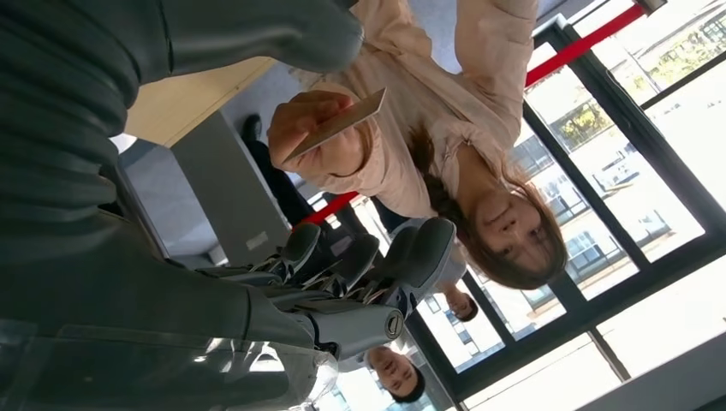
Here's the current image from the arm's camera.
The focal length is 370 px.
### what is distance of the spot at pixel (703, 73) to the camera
301 cm

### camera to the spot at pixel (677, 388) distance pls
250 cm

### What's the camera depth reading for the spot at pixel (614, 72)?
323 cm

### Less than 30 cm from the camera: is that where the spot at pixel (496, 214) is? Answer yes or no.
no

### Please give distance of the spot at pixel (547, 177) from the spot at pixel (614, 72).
109 cm

